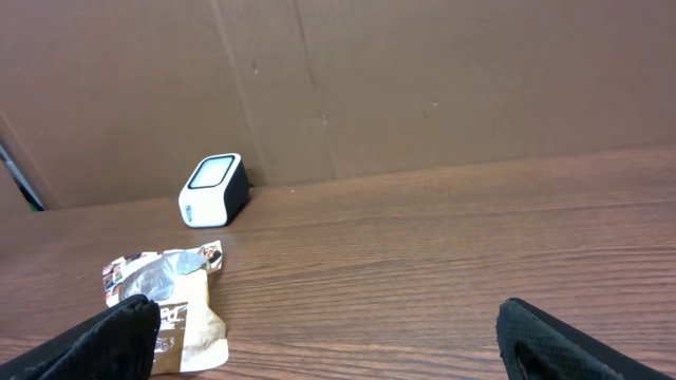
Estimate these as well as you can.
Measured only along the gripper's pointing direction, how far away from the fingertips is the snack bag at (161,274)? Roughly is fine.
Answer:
0.24 m along the approach axis.
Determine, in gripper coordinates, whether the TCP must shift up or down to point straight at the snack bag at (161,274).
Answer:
Move down.
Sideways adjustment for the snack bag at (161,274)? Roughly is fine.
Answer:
0.20 m left, approximately.
